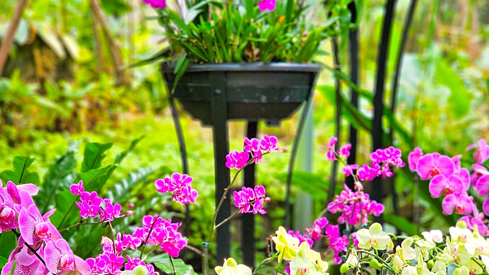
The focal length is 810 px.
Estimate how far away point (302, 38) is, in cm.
206.5
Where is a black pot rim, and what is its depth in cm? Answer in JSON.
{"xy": [252, 67], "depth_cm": 190.9}
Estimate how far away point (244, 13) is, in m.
1.997
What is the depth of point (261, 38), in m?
1.976
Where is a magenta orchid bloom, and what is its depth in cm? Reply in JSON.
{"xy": [5, 207], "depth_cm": 136.6}
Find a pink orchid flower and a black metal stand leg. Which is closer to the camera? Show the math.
Pink orchid flower: at (65, 261), depth ≈ 136.7 cm
Black metal stand leg: at (220, 161), depth ≈ 192.5 cm
Compare the depths: 136.7 < 192.5
Answer: pink orchid flower
